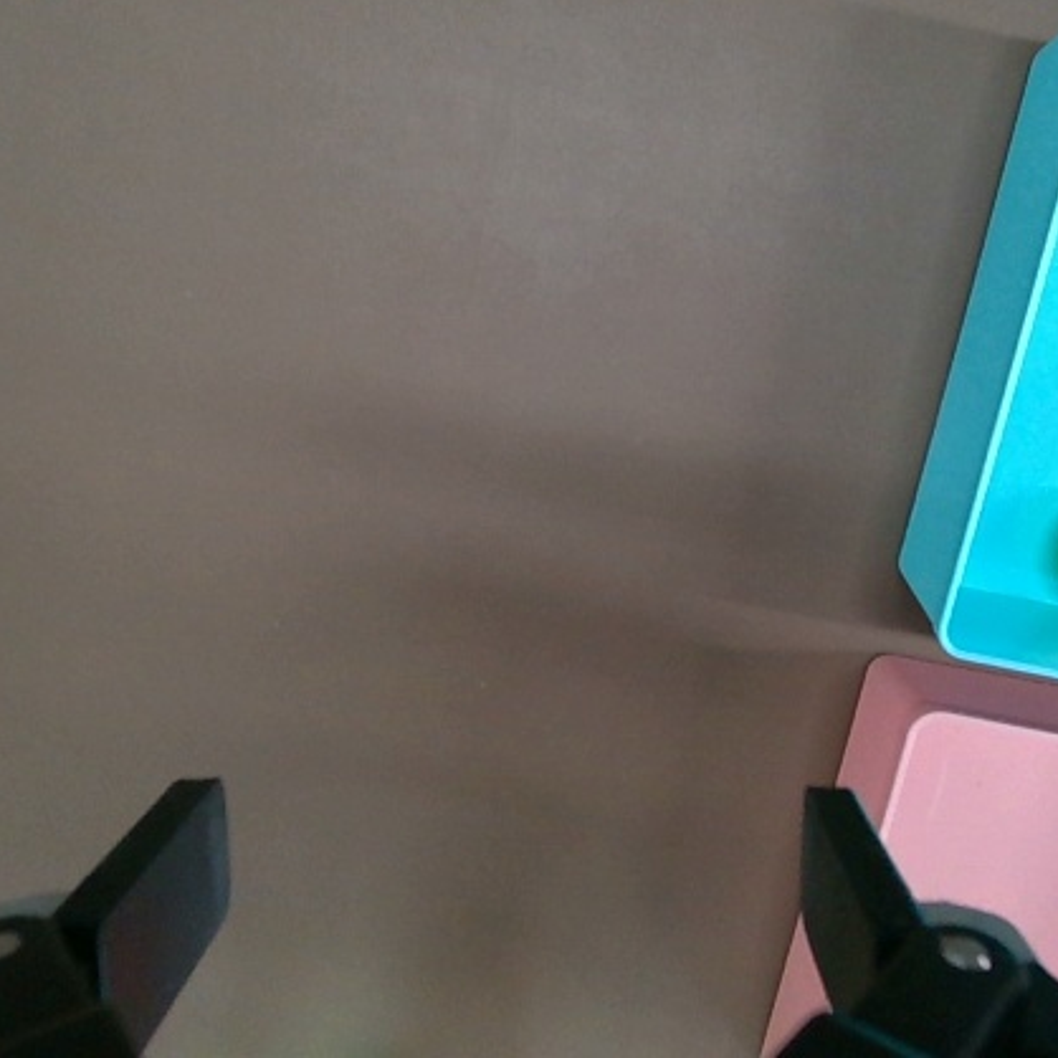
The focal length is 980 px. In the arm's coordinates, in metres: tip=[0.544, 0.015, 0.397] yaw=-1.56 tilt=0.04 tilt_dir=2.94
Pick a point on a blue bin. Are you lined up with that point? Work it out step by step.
Blue bin: pixel (990, 426)
Where the gripper would land: (568, 448)
Gap right in the picture ≈ 0.201 m
Gap up in the picture ≈ 0.023 m
Picture right, in the arm's axes = (cos(yaw), sin(yaw)) = (cos(-1.56), sin(-1.56)) = (0.011, -1.000)
Picture up, in the arm's axes = (-sin(yaw), cos(yaw)) = (1.000, 0.011)
Move = gap right · picture right + gap up · picture up = 0.201 · (0.011, -1.000) + 0.023 · (1.000, 0.011) = (0.025, -0.201) m
Target = tip + move = (0.544, 0.015) + (0.025, -0.201) = (0.569, -0.186) m
Length of the move = √(0.025² + (-0.201)²) = 0.203 m
Lined up (within 0.02 m)? 0.203 ≥ 0.02, so no
